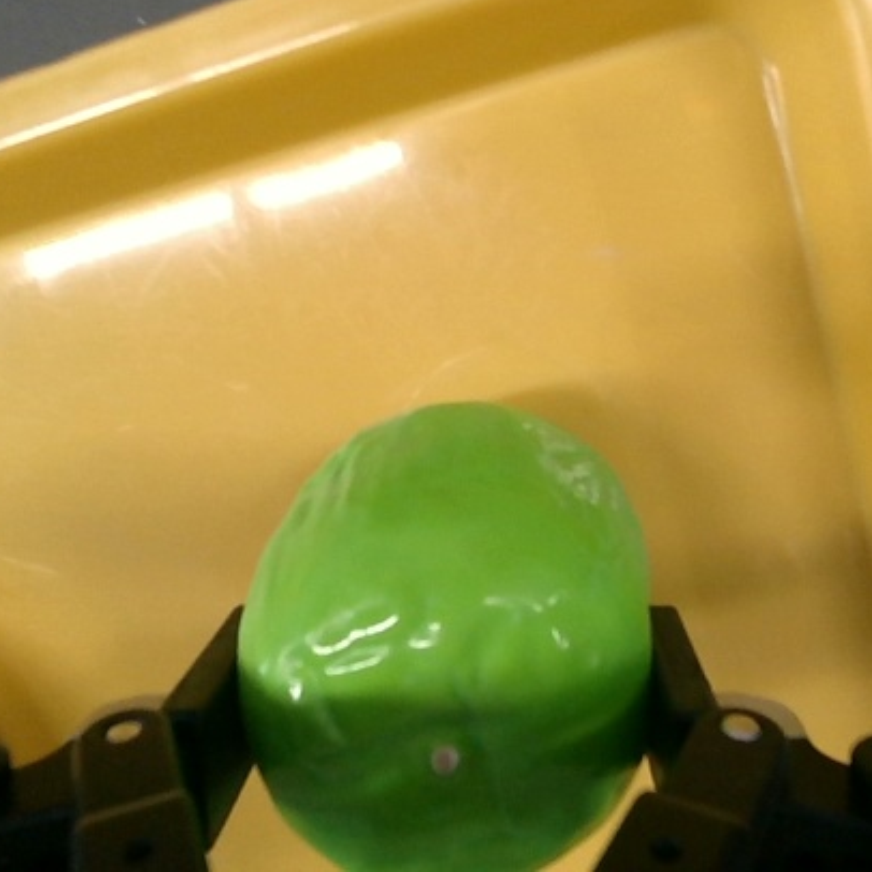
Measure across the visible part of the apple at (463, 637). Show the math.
Real size ≈ 6.5 cm
Opposite edges: (239, 637), (651, 637)
Size in the image = 651 - 239 = 412 px
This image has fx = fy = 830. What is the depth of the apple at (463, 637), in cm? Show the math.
Depth = focal length * real size / size in the image = 830 * 6.5 / 412 = 13.1 cm
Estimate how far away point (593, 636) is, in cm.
12.7
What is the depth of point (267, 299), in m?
0.195
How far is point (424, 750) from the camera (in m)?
0.123
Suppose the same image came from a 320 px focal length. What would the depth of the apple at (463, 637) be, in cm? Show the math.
Depth = focal length * real size / size in the image = 320 * 6.5 / 412 = 5.0 cm
